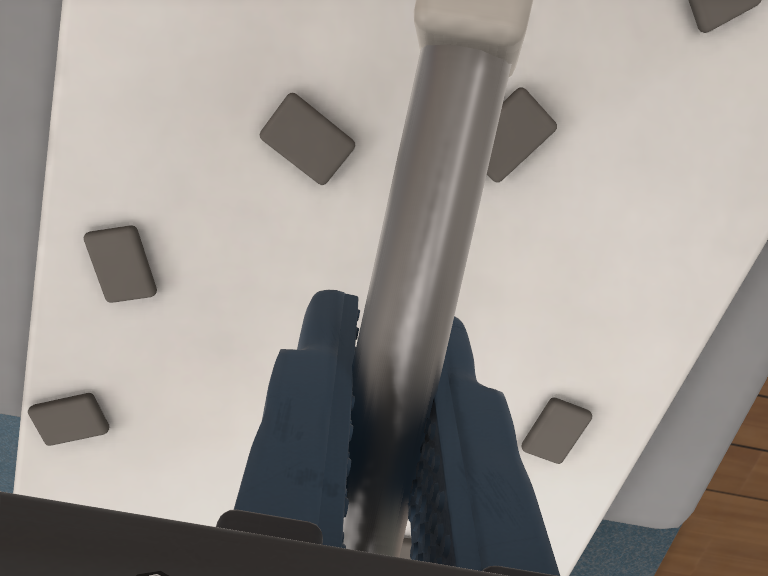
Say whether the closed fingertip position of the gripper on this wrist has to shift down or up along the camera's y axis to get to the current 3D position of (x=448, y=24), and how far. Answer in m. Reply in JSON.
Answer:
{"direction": "up", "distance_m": 0.053}

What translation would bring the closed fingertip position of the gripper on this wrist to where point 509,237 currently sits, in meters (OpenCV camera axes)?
(0.043, -0.029, 0.069)

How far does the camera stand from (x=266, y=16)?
19.3 centimetres

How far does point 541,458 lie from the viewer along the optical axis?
26.1 cm

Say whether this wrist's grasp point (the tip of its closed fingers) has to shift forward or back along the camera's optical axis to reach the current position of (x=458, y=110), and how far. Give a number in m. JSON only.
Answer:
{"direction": "back", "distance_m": 0.045}

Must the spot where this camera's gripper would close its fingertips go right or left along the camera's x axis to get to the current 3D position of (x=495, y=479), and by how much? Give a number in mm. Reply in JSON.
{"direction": "right", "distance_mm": 17}

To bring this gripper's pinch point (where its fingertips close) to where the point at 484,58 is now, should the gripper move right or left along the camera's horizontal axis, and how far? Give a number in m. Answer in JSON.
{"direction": "right", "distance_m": 0.017}

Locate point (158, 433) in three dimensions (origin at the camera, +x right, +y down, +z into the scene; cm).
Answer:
(-8.8, 5.7, 25.5)

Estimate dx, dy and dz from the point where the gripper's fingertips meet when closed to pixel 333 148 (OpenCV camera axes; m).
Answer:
(-0.015, -0.055, 0.052)

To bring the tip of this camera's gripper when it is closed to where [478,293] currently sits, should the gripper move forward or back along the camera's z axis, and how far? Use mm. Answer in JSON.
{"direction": "forward", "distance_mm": 78}

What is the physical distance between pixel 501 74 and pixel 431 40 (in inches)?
0.52

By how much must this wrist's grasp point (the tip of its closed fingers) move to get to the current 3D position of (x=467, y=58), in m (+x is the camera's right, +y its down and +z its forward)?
(0.014, -0.049, -0.046)

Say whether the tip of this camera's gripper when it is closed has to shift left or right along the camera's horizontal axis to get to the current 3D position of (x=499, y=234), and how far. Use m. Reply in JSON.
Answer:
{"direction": "right", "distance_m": 0.040}

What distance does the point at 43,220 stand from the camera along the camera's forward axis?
21.9 cm

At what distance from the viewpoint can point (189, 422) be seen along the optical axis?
253mm

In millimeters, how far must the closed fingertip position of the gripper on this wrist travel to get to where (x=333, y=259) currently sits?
77

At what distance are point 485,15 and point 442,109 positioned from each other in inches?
0.62

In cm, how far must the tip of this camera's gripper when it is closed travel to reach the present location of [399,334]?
4.2

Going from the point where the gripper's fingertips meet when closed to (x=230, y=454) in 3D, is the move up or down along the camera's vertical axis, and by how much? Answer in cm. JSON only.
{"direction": "down", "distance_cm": 5.4}

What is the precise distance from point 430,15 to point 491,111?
1.9cm
